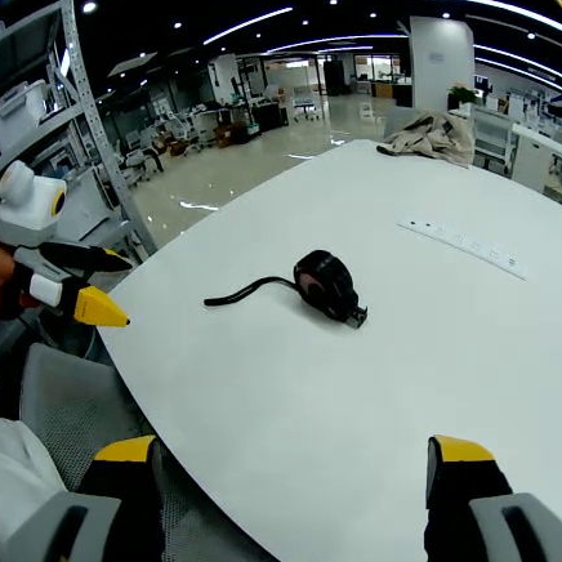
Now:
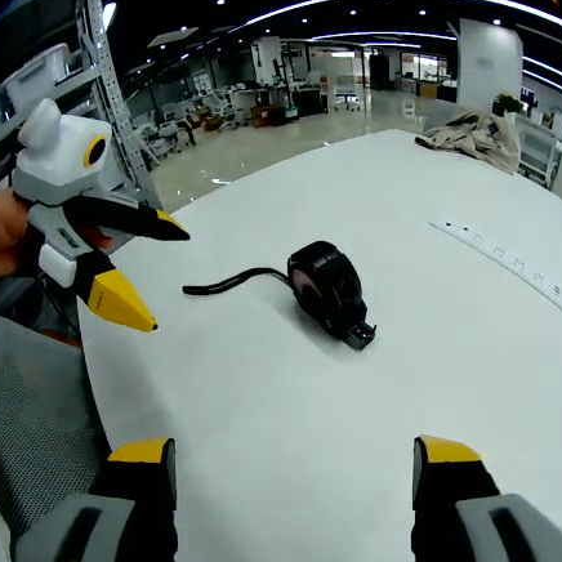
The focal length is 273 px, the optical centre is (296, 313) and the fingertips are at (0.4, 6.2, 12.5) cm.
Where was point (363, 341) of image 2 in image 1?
[358, 320]
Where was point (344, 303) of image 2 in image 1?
[343, 293]
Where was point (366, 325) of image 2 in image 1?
[359, 308]
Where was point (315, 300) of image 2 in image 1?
[319, 295]
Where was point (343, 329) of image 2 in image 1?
[343, 313]
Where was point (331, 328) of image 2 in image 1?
[334, 313]
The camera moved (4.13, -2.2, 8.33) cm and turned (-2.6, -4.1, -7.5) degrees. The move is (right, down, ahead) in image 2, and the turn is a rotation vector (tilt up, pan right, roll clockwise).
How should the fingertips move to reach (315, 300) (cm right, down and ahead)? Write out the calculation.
Match in image 1: (319, 295)
Lens distortion: small
Without the rotation = (319, 295) rotated by (2.6, 4.1, 7.5) degrees = (342, 287)
Shift in x = 342 - 315 = 27 px
Pixels from centre = 342 - 296 = 46 px
Depth = (focal length × move right - pixels from centre × move ahead) / shift = (273 × 4.13 - 46 × 8.33) / 27 = (1127.49 - 383.18) / 27 = 744.31 / 27 = 27.6 cm
Right of the camera = (x - centre x) × depth / focal length = (315 - 296) × 27.6 / 273 = 1.9 cm
Down from the camera = (y - centre y) × depth / focal length = (300 - 313) × 27.6 / 273 = -1.3 cm
From the fingertips = (right, down, depth) - fingertips = (1.9, -1.3, 27.6) - (0.4, 6.2, 12.5) = (1.5, -7.5, 15.1) cm
Between the fingers? no
